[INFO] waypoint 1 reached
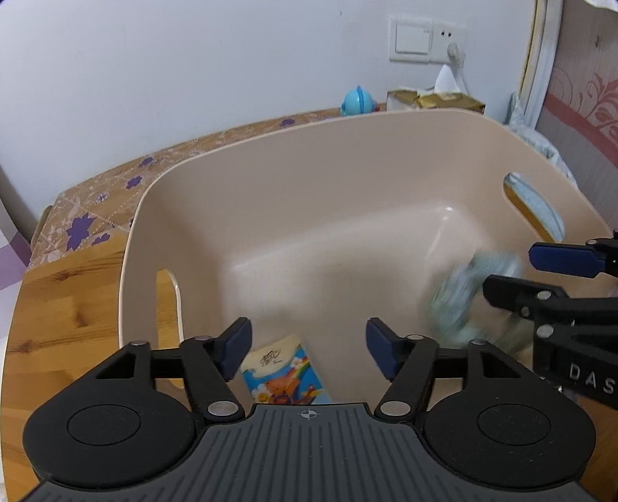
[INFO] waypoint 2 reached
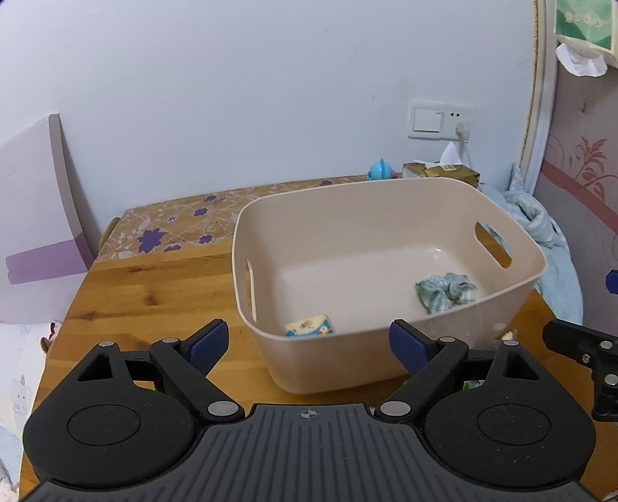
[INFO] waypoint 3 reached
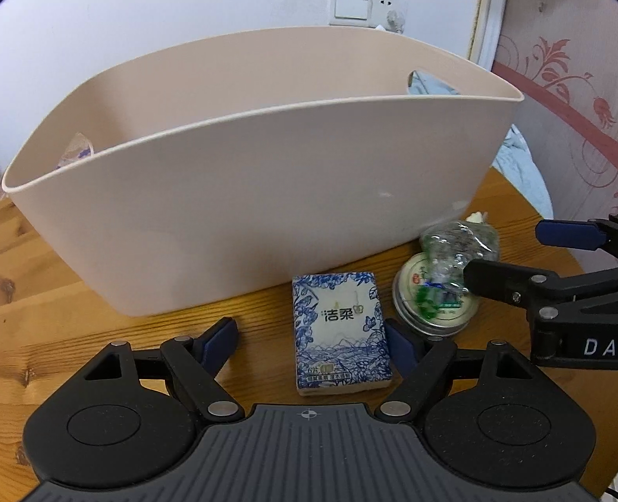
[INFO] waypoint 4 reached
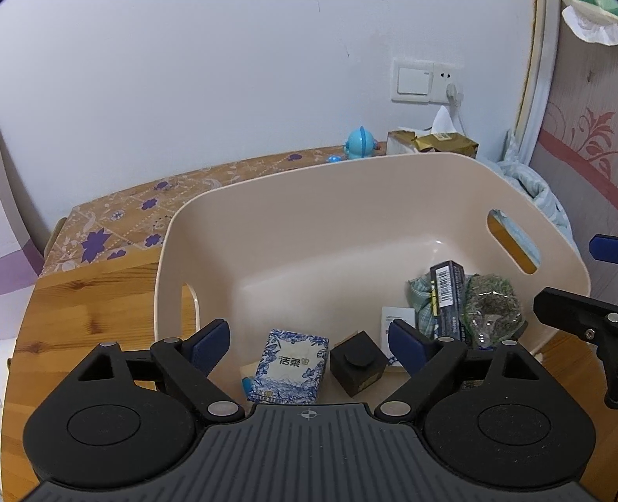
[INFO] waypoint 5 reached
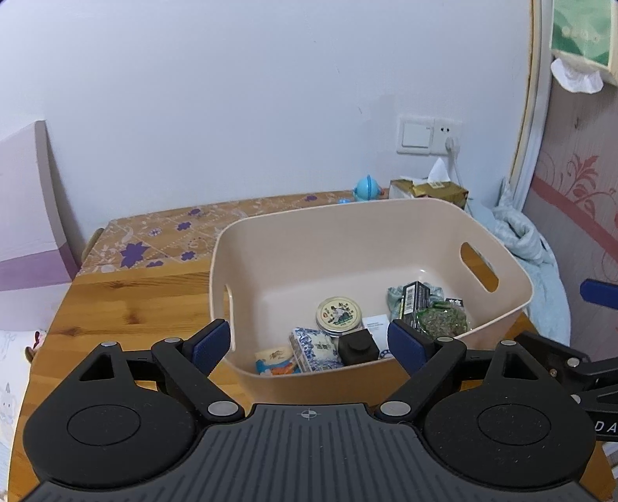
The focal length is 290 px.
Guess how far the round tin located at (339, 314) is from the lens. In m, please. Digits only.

0.332

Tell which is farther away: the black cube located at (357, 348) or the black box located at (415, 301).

black box

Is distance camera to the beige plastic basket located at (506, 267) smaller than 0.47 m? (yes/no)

Yes.

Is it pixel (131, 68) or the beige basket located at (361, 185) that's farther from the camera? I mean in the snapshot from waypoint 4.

pixel (131, 68)

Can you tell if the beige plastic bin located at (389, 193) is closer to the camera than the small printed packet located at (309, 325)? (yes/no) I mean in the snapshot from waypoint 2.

No.

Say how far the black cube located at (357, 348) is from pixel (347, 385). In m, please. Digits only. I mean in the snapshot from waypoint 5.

0.077

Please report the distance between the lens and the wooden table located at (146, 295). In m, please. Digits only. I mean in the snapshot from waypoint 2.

0.378

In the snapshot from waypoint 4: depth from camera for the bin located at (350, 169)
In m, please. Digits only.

0.253

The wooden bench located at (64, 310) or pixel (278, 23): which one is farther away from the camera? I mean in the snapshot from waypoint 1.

pixel (278, 23)

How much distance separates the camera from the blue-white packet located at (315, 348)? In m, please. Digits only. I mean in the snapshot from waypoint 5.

0.274

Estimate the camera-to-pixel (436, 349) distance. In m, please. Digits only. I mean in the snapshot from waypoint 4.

0.097

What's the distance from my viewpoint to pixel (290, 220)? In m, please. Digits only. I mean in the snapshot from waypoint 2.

0.353

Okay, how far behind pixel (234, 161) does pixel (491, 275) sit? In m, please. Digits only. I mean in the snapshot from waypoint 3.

0.030

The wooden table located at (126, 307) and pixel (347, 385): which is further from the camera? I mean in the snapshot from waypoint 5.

wooden table located at (126, 307)

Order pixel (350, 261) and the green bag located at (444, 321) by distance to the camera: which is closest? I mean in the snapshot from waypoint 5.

green bag located at (444, 321)

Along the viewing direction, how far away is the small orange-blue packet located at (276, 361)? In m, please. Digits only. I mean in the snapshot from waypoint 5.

0.279

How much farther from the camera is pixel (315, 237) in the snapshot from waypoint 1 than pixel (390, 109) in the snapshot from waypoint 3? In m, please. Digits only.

0.187

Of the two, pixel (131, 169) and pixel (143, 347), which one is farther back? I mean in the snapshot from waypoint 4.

pixel (131, 169)

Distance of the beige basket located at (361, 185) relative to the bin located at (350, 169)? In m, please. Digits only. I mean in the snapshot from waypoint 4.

0.022

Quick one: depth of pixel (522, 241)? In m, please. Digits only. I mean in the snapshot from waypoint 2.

0.256

